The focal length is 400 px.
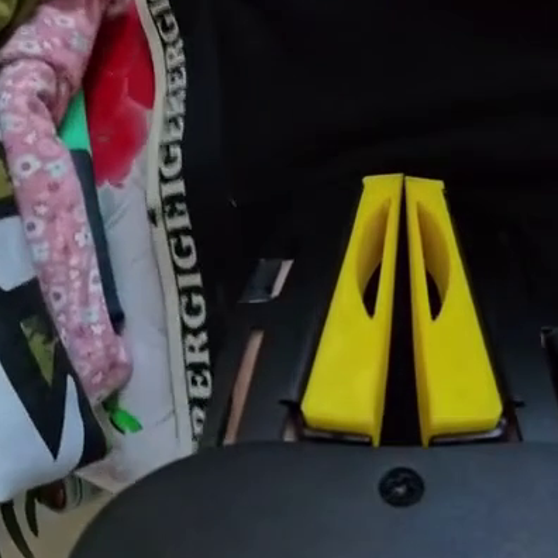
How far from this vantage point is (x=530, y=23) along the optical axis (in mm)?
126

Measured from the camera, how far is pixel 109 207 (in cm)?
24.2

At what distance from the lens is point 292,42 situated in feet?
0.602

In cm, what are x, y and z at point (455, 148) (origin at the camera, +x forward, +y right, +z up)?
(14.8, 7.3, 5.4)

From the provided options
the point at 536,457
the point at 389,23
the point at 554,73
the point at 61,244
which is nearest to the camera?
the point at 536,457

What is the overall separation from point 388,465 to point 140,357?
20.3 centimetres

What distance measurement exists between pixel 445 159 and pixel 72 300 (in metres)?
0.202

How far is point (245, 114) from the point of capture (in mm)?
189

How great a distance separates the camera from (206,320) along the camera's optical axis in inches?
8.14

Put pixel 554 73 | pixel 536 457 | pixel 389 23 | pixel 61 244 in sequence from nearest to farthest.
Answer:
pixel 536 457 < pixel 554 73 < pixel 389 23 < pixel 61 244

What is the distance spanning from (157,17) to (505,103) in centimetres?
20.9

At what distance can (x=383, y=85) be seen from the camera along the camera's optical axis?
0.161 metres

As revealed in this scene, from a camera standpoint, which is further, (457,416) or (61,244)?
(61,244)

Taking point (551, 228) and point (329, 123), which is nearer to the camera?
point (551, 228)

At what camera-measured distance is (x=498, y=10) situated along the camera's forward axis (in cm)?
13.2

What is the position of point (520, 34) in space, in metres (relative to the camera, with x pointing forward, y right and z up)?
(0.130, 0.104, 0.108)

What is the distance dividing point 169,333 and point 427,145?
0.544 ft

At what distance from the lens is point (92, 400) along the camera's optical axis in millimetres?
218

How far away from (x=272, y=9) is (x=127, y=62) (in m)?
0.106

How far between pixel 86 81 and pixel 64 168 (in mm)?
88

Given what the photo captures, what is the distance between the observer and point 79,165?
227 mm

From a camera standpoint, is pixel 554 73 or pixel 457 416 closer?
pixel 457 416

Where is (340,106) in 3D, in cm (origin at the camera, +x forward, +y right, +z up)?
(17.1, 2.6, 8.0)
